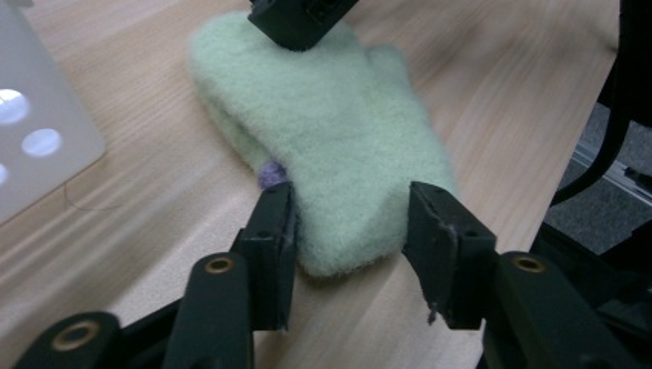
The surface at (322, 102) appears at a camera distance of 3.7 inches.
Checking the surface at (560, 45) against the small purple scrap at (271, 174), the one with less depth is the small purple scrap at (271, 174).
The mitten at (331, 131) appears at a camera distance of 3.6 inches.
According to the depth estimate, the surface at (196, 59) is 4.1 inches from the camera.
